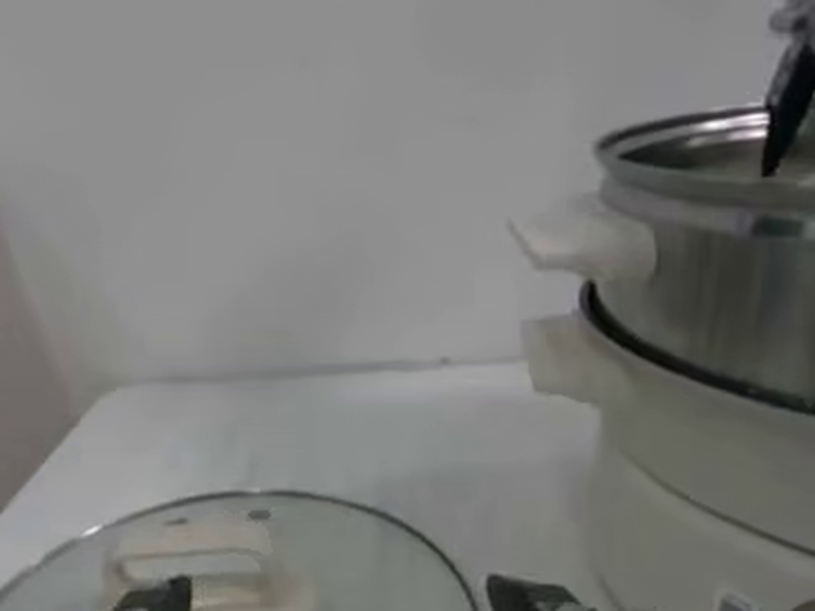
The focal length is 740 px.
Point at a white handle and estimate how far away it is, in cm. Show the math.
Position in the image: (592, 242)
Edge pixels: (516, 238), (652, 238)
Span in the image = 652 - 516 = 136 px
Physical span ≈ 5.4 cm
Distance = focal length * physical span / span in the image = 740 * 5.4 / 136 = 29.4 cm
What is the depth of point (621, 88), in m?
0.57
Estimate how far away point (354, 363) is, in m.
0.70
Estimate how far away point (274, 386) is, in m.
0.69
